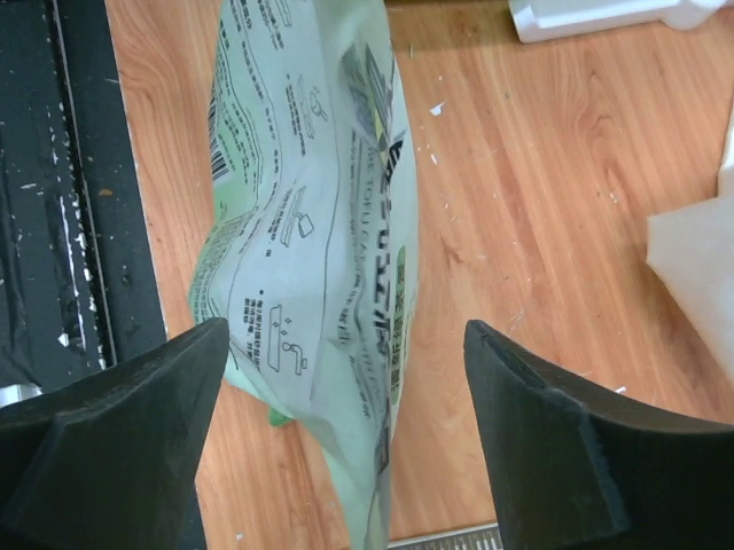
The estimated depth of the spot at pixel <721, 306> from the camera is 265 mm.
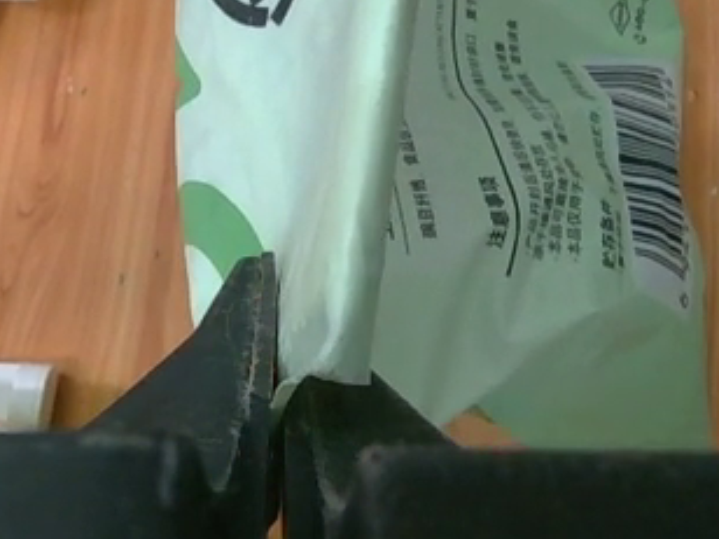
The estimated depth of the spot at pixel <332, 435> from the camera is 82 mm.
